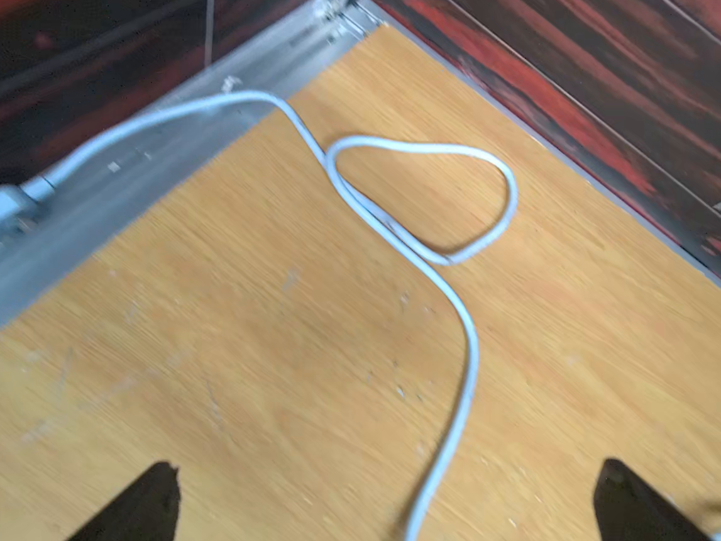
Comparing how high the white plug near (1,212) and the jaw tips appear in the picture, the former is higher.
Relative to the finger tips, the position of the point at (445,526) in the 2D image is lower.
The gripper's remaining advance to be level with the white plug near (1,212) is 18 centimeters.
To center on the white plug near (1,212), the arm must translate left.
